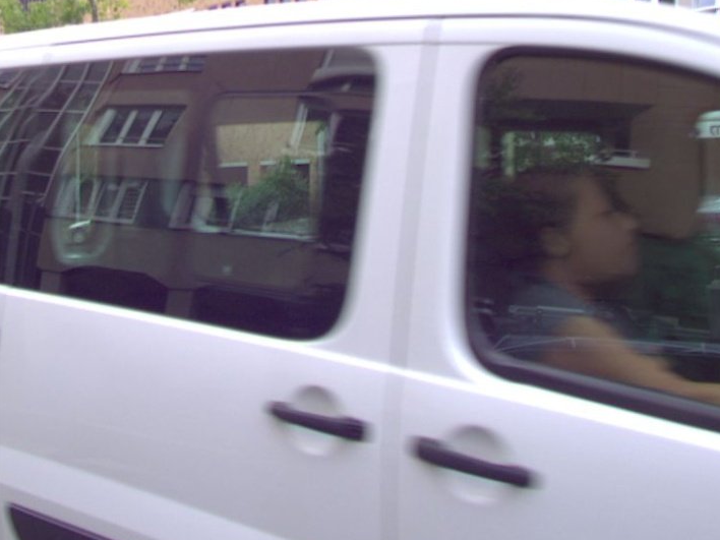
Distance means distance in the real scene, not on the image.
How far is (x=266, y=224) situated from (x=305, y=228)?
81 millimetres

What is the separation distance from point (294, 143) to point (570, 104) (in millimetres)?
660

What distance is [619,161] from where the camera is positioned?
322 cm

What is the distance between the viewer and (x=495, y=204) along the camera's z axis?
72.1 inches

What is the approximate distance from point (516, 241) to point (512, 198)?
11 cm

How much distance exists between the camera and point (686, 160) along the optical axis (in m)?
3.24

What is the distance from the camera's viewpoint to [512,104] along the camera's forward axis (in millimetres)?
1803

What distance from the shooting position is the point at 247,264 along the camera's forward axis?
13.3 ft

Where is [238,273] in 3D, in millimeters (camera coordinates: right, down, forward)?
(-494, 10, 4077)

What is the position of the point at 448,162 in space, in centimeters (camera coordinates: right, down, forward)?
(16, -19, 190)

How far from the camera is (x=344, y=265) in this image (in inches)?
148

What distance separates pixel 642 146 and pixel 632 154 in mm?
127

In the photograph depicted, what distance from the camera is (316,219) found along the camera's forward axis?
7.12 ft

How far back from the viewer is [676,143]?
3.19 metres

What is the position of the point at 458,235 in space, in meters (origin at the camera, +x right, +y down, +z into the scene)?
(0.16, -0.06, 1.78)

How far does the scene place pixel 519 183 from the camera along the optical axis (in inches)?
70.2
